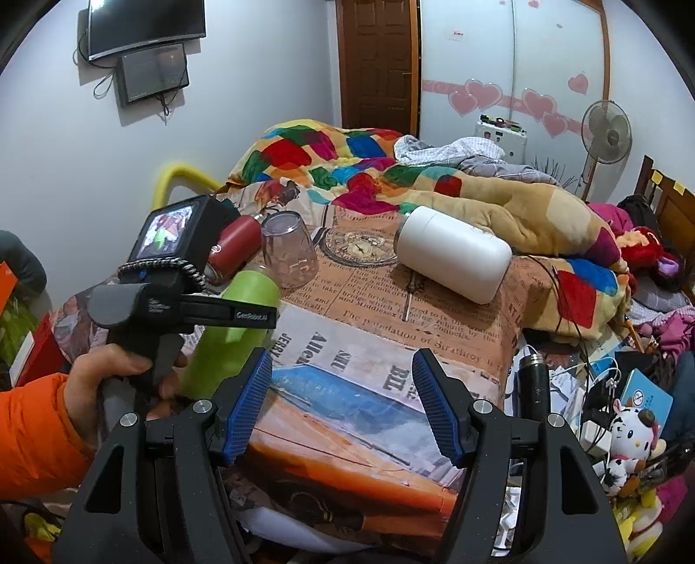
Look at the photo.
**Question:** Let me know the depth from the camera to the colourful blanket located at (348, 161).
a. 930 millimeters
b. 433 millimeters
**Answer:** a.

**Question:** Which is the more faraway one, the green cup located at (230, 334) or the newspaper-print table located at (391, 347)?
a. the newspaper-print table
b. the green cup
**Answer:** a.

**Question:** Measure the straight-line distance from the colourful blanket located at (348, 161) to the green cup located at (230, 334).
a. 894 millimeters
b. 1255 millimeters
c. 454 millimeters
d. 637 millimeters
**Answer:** a.

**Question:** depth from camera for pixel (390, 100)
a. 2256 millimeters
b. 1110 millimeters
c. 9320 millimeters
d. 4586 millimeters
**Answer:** a.

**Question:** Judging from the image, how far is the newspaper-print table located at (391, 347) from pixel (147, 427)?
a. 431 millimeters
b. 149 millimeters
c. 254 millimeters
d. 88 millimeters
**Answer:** c.

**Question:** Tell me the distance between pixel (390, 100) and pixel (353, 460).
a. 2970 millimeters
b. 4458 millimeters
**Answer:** a.

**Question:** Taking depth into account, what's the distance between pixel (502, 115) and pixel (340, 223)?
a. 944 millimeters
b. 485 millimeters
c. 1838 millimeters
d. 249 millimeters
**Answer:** c.

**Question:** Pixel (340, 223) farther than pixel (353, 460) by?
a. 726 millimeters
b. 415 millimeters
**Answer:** b.

